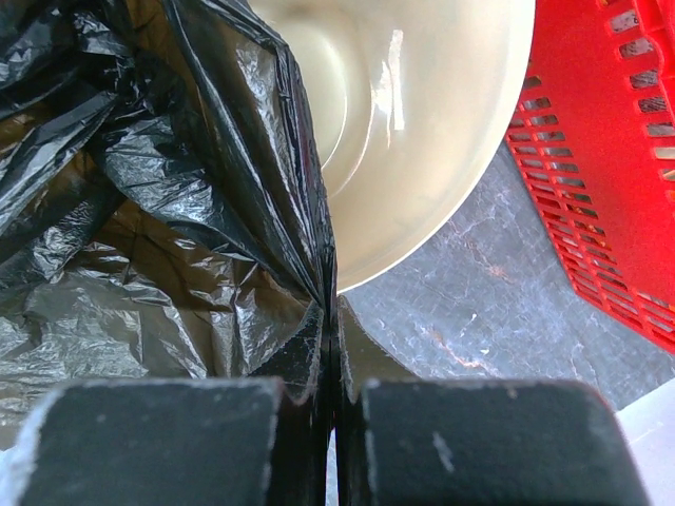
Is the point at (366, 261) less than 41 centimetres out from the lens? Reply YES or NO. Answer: YES.
